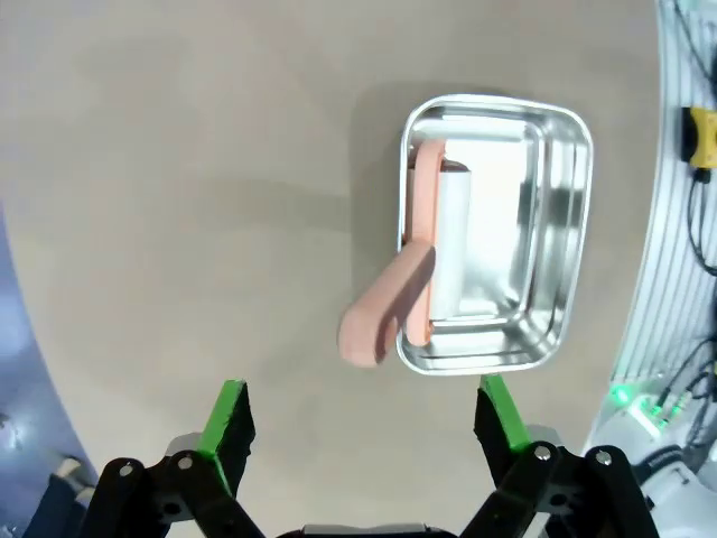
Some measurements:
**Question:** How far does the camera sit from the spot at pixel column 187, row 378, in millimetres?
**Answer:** 338 millimetres

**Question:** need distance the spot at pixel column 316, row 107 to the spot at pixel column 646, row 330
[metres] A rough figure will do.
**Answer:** 0.58 metres

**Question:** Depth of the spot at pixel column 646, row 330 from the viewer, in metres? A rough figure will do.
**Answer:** 0.52 metres

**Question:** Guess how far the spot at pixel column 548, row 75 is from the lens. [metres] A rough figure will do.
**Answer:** 0.26 metres

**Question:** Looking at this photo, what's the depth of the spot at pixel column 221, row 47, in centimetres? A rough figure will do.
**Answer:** 24 centimetres

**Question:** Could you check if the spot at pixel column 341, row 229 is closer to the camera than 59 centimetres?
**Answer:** yes

